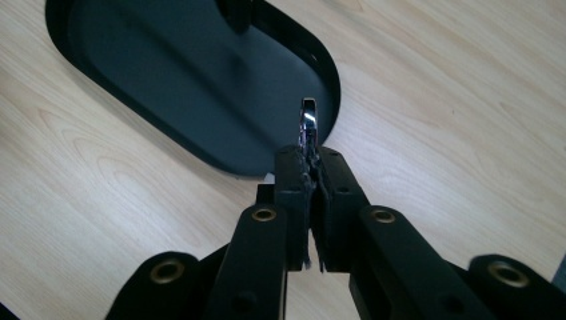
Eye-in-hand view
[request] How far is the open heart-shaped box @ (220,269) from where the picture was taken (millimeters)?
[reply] Not in this picture.
[request] In this image, is pixel (473,176) over 200 millimeters away from the camera? True or false?
[reply] True.
